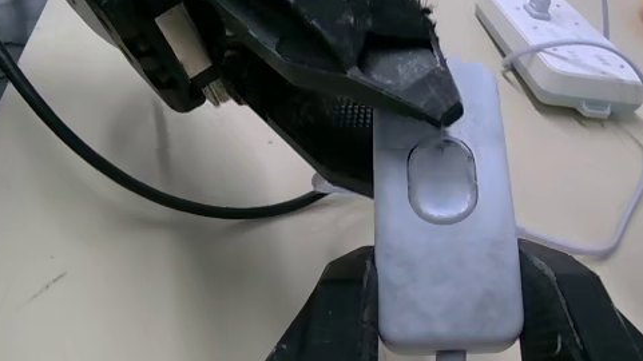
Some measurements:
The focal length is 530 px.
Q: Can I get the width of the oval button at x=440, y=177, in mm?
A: 11 millimeters
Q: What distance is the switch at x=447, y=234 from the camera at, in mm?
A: 88 millimeters
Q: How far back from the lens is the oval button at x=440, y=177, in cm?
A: 9.1 centimeters
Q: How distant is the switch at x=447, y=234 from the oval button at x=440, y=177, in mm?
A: 10 millimeters
